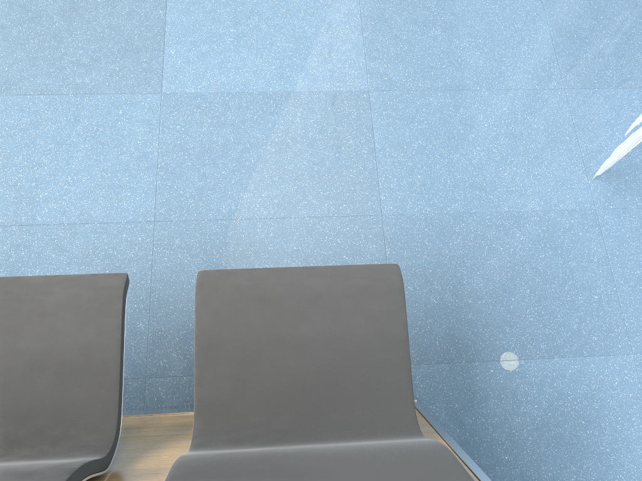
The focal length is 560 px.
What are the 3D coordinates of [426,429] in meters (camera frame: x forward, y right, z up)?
(1.33, 0.25, -0.45)

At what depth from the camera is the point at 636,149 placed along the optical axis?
199 cm

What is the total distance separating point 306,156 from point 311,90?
0.27m

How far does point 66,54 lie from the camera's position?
2.00 metres

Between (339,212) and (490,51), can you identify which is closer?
(339,212)

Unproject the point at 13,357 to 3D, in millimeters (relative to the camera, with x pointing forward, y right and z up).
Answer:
(1224, -677, -259)

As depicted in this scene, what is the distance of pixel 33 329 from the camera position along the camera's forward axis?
1.24 meters

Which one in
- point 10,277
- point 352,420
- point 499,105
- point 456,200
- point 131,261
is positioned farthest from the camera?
point 499,105

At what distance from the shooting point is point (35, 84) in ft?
6.37

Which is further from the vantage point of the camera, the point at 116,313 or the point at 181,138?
the point at 181,138

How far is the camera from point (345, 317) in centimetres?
129

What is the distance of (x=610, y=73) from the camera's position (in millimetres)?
2111

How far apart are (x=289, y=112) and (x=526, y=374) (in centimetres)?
116

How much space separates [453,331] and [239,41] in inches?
50.7

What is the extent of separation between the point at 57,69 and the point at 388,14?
4.05ft

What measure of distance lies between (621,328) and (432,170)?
78 cm

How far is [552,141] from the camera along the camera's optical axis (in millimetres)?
1984

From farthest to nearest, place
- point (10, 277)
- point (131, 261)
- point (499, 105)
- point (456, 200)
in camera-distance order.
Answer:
point (499, 105)
point (456, 200)
point (131, 261)
point (10, 277)

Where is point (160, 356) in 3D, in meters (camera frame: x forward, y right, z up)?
(1.63, -0.47, -0.34)

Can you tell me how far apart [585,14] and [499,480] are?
5.87 ft

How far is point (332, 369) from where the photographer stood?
126 centimetres

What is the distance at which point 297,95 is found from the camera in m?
1.99

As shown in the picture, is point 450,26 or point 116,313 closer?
point 116,313
